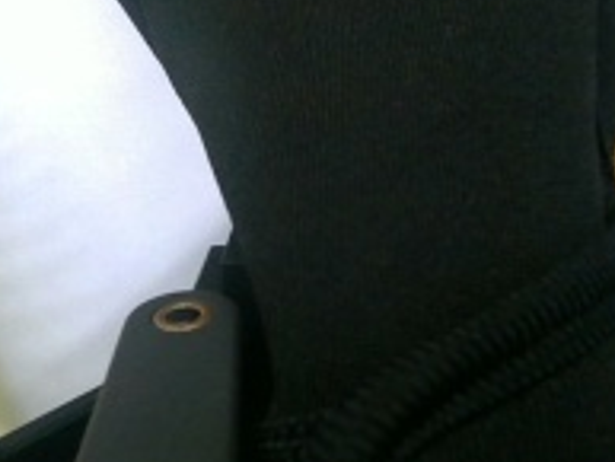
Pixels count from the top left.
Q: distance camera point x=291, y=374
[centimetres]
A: I'd say 7.4 cm.
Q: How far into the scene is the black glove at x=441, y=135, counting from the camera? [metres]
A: I'd estimate 0.069 m.
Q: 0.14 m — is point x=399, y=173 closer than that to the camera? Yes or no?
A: Yes.
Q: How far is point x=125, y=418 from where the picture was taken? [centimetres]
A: 6.7 cm.
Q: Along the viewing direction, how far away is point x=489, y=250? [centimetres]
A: Depth: 6.8 cm.
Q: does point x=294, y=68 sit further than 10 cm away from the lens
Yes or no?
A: No.
